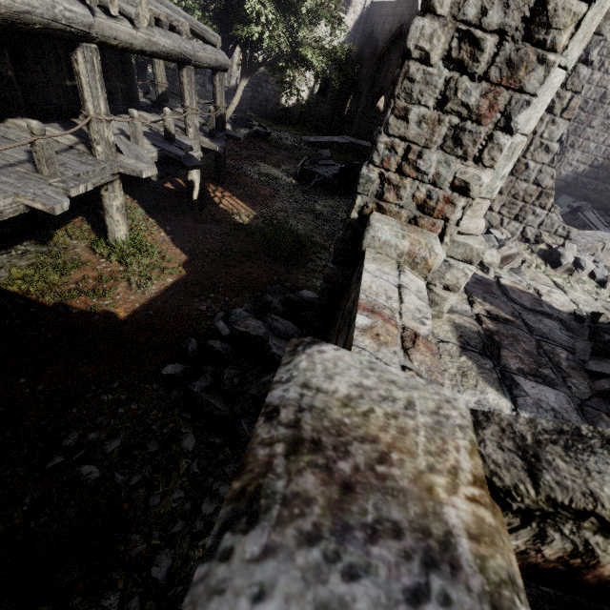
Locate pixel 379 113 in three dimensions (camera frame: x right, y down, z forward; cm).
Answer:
(769, -1964, 3134)

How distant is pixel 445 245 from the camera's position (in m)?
3.80

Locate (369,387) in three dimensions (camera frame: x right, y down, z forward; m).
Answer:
(0.13, 0.17, 0.61)

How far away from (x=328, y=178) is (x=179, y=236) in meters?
8.31

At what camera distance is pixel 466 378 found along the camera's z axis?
11.9ft

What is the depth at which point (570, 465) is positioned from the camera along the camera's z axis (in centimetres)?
54

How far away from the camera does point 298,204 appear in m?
12.6

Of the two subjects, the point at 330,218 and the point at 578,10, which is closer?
the point at 578,10

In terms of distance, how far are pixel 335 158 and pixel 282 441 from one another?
71.4 feet

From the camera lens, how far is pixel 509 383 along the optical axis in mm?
3768

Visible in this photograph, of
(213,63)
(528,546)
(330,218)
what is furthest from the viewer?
(330,218)

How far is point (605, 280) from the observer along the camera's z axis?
788cm

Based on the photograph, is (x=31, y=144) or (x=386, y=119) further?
(x=31, y=144)

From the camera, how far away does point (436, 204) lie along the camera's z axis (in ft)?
11.7

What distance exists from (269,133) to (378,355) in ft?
77.3

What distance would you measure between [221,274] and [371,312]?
585cm

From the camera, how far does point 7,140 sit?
541cm

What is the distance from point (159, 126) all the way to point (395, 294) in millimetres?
10092

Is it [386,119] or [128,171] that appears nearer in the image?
[386,119]

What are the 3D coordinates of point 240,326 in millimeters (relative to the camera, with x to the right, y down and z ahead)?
(-1108, 369, 5254)

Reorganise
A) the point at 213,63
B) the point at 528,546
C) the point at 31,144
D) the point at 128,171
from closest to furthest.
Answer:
the point at 528,546, the point at 31,144, the point at 128,171, the point at 213,63

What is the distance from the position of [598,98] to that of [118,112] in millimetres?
19979

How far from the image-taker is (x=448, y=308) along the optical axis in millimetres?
4410
